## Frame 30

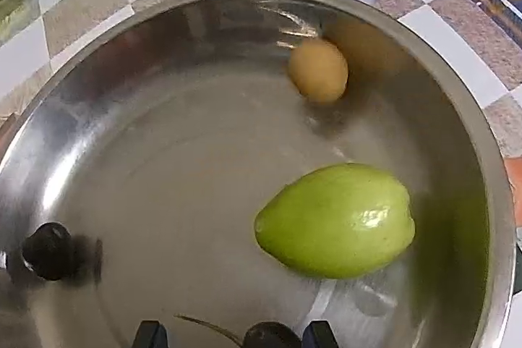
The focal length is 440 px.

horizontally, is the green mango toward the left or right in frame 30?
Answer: right
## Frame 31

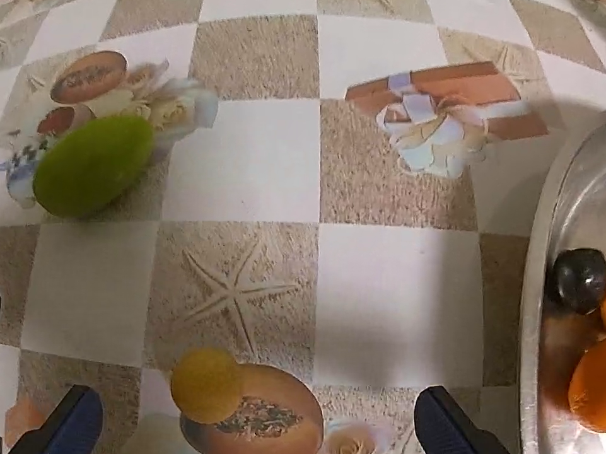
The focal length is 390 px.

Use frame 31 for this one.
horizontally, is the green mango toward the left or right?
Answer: left
